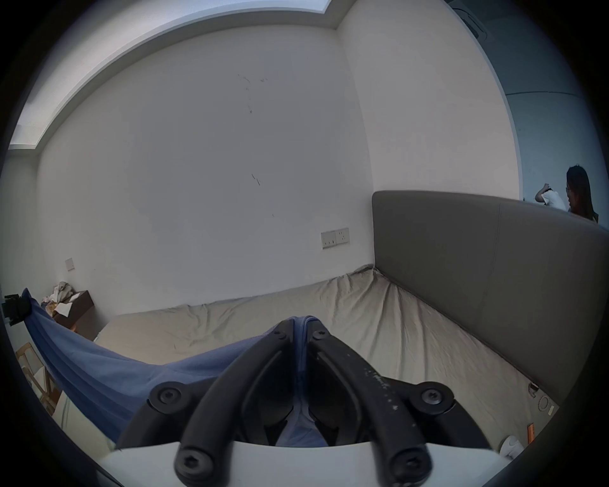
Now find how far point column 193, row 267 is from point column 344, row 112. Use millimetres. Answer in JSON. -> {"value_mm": 1256}
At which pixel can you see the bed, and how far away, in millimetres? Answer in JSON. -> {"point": [378, 315], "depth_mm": 696}
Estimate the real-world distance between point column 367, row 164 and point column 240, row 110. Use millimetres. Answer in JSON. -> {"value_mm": 786}
